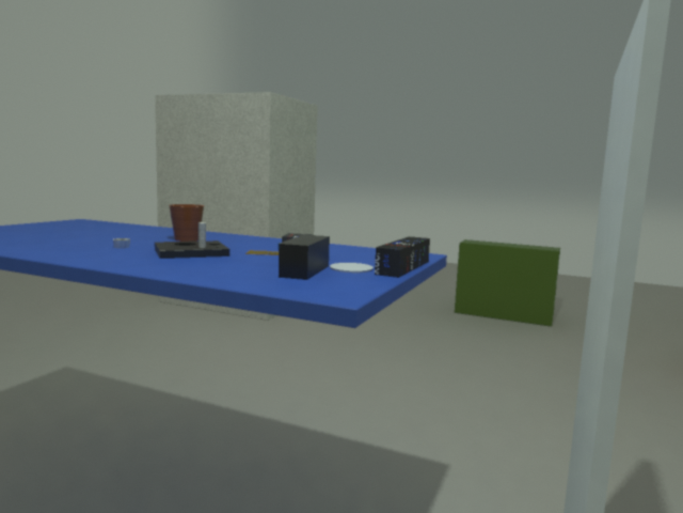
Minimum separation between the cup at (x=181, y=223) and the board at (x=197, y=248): 10.9 centimeters
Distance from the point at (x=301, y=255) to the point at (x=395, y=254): 17.8 centimeters
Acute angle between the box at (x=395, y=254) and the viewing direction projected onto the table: 25 degrees
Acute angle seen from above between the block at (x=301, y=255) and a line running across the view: 76 degrees
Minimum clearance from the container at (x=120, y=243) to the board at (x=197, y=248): 6.2 centimeters
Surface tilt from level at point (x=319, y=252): 90 degrees
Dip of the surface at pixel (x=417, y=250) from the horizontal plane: 89 degrees
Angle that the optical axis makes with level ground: 9 degrees
